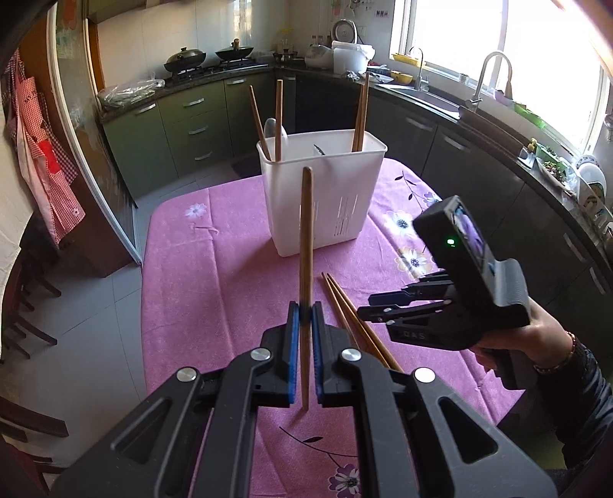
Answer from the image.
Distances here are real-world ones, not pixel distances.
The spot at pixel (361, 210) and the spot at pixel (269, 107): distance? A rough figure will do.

168 cm

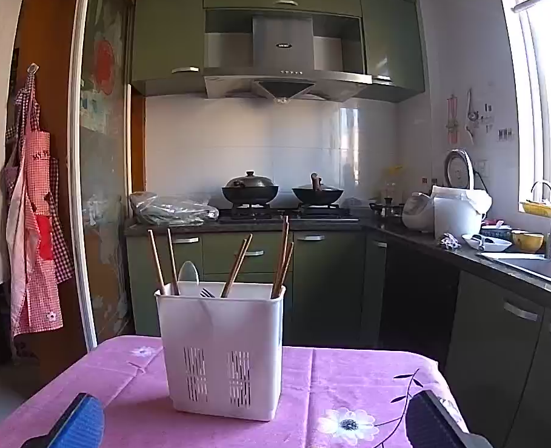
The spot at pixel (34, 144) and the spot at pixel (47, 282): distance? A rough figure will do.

53 cm

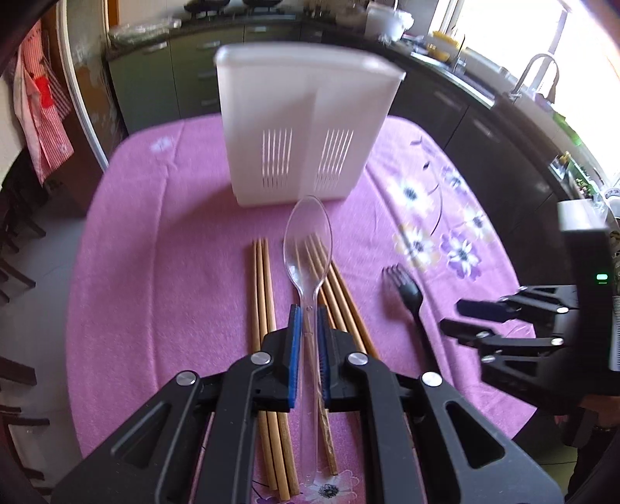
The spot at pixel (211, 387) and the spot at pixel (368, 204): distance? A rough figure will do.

25 cm

